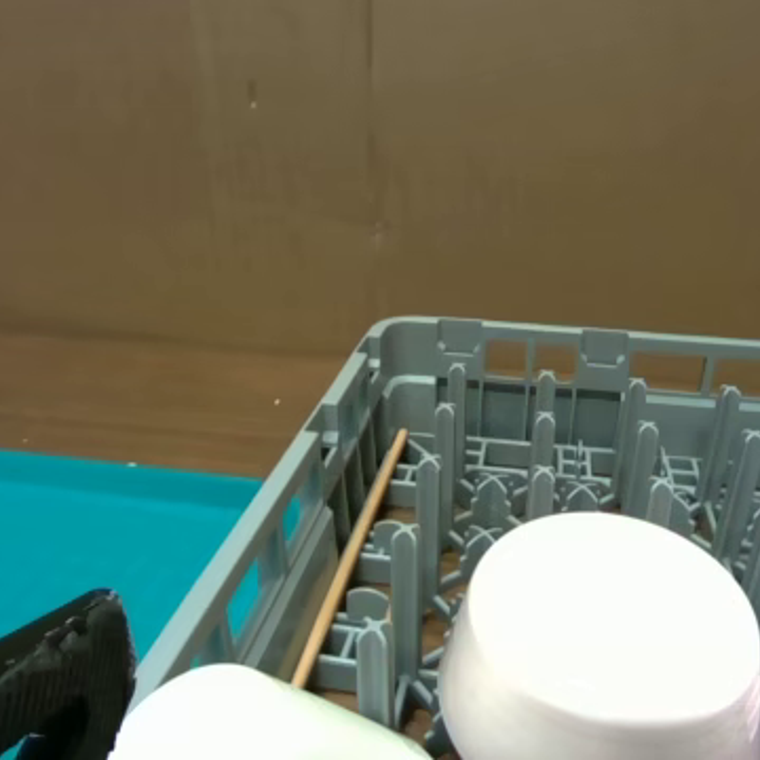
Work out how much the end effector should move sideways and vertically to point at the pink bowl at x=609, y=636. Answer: The planar move that aligns the end effector with the pink bowl at x=609, y=636 is 4.9 centimeters right and 9.4 centimeters down.
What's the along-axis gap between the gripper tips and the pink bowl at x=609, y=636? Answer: Along where the gripper points, the separation between its tips and the pink bowl at x=609, y=636 is 9.2 centimeters.
